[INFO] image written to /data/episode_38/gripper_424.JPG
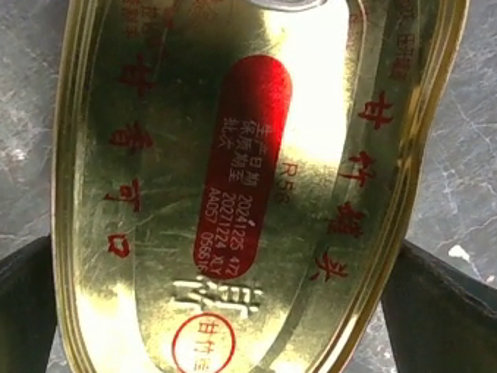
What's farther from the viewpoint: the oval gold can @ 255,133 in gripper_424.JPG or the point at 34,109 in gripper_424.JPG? The point at 34,109 in gripper_424.JPG.
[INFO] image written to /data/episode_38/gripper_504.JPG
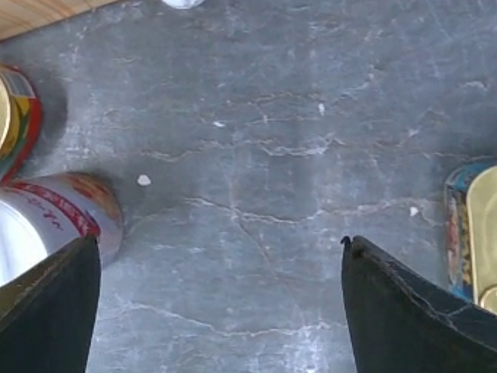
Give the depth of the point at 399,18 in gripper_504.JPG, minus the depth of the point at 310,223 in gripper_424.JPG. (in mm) 201 millimetres.
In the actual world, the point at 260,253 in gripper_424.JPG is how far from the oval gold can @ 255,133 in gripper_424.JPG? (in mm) 28 millimetres.
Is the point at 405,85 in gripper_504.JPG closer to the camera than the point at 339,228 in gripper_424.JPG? Nope.
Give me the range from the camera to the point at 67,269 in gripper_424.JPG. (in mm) 119 millimetres.
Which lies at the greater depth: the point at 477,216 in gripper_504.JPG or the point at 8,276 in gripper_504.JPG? The point at 477,216 in gripper_504.JPG.
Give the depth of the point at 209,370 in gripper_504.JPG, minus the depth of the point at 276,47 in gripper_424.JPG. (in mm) 240 millimetres.
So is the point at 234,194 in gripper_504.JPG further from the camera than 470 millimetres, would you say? Nope.
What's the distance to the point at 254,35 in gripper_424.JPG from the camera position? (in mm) 105 millimetres.
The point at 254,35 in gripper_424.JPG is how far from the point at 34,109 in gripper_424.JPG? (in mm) 70 millimetres.
